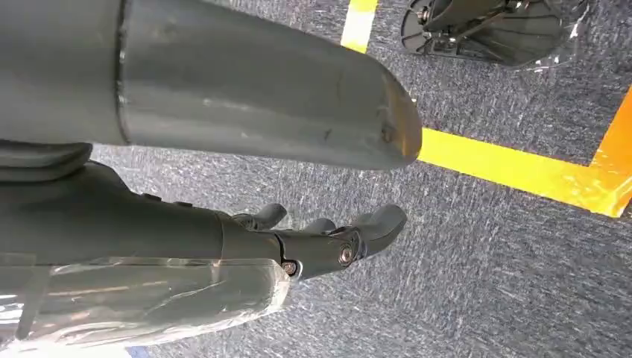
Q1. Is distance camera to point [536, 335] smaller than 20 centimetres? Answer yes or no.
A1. no

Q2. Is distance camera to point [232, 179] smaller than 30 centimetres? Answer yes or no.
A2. no

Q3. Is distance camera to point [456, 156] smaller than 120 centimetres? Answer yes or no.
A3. yes

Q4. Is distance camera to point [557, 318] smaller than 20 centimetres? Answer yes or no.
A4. no

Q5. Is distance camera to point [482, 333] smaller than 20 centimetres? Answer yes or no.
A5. no

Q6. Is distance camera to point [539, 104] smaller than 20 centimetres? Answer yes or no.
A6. no

